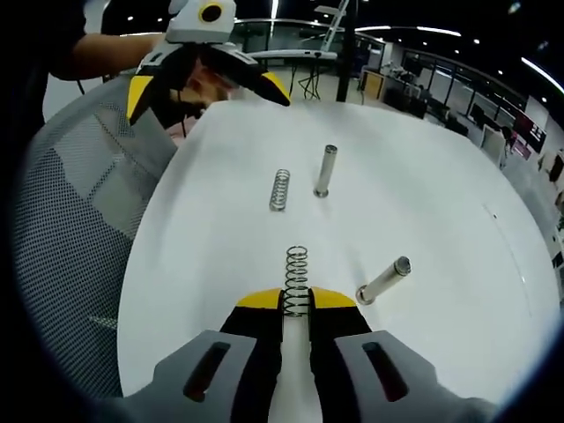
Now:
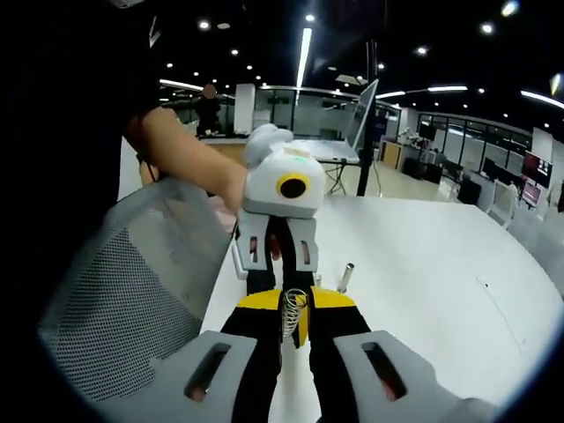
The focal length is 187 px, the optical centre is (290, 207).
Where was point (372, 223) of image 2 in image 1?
[356, 125]
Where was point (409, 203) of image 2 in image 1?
[397, 116]
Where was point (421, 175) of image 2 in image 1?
[405, 107]
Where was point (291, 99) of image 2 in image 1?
[265, 31]
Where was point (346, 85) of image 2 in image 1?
[326, 15]
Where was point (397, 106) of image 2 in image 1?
[380, 39]
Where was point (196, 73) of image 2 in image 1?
[159, 20]
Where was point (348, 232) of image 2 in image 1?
[327, 131]
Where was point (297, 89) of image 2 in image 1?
[271, 20]
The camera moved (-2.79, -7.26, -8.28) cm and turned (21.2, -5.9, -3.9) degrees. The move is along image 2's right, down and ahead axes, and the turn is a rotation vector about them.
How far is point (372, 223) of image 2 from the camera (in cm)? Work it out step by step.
Same point in image 1: (356, 125)
Lens distortion: too large to triangulate
Depth by eye ~ 48.0 cm
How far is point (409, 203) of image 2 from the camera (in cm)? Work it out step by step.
Same point in image 1: (397, 116)
Lens distortion: too large to triangulate
Depth by eye ~ 63.5 cm
